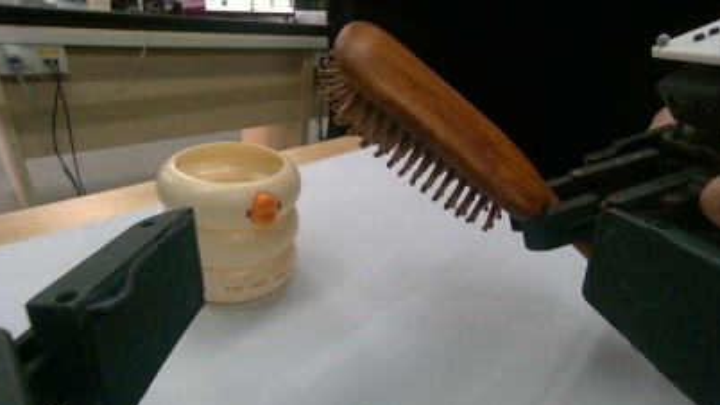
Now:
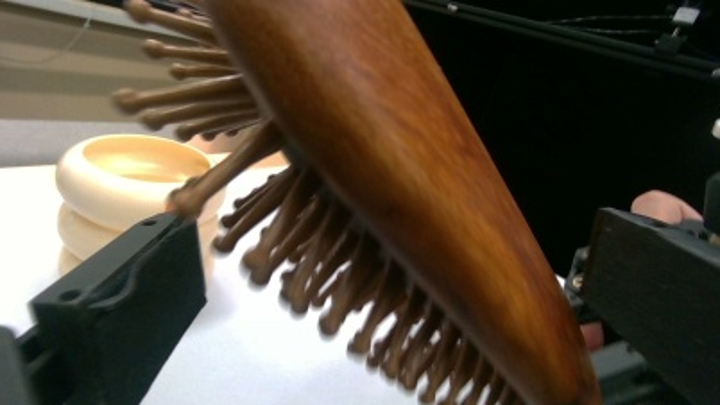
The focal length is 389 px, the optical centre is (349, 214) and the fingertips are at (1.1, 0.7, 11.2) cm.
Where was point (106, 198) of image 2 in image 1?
[200, 202]
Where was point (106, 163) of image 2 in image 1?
[195, 172]
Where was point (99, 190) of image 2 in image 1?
[193, 197]
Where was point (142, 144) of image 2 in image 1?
[221, 150]
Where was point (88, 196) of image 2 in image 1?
[185, 203]
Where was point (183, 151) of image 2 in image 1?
[256, 151]
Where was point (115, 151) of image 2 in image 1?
[199, 160]
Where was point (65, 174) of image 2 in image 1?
[163, 186]
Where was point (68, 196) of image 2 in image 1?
[169, 205]
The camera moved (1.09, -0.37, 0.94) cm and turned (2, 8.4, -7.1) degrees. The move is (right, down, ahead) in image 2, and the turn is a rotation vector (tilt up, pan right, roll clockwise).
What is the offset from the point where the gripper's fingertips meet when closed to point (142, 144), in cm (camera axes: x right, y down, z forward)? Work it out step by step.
In image 1: (221, 150)
Lens distortion: small
Without the rotation = (221, 150) rotated by (-2, -8.4, 7.1) degrees = (164, 141)
Parallax in x = 164 - 142 = 22 px
Pixels from centre = 164 - 349 = -185 px
Depth = (focal length · move right - pixels from centre · move ahead) / parallax = (389 · 1.09 - (-185) · 0.94) / 22 = (424.01 - (-173.9)) / 22 = 597.91 / 22 = 27.2 cm
Right of the camera = (x - centre x) · depth / focal length = (142 - 349) · 27.2 / 389 = -14.5 cm
Down from the camera = (y - centre y) · depth / focal length = (144 - 214) · 27.2 / 389 = -4.9 cm
Offset = (right, down, depth) - fingertips = (-14.5, -4.9, 27.2) - (1.1, 0.7, 11.2) = (-15.6, -5.6, 16.0) cm
Between the fingers? no
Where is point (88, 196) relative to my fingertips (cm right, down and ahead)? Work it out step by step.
In image 1: (185, 203)
Lens distortion: small, but the parallax is too slight for a reliable depth
Depth by eye ≈ 22.1 cm
Right of the camera ≈ -15.0 cm
Down from the camera ≈ -1.0 cm
Offset = (right, down, depth) - fingertips = (-15.0, -1.0, 22.1) - (1.1, 0.7, 11.2) = (-16.1, -1.7, 10.9) cm
Between the fingers? no
